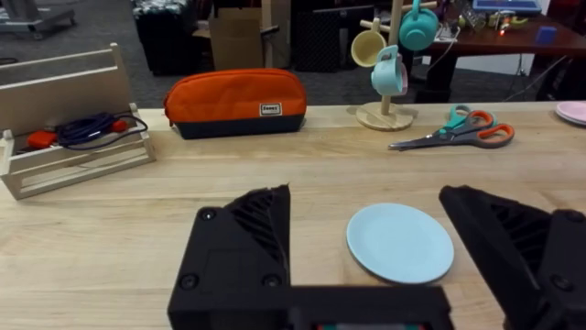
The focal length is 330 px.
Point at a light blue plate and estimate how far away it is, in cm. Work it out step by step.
Location: (401, 242)
Endpoints: (351, 219), (448, 268)
Size in the image = √((448 - 351)² + (268 - 219)²) = 109 px
True size ≈ 11.4 cm
Depth = focal length · true size / size in the image = 330 · 11.4 / 109 = 34.5 cm
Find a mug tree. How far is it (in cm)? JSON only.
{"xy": [385, 107], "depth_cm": 59.5}
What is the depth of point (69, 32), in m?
4.462
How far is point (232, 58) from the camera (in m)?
3.046
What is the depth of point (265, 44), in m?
3.022
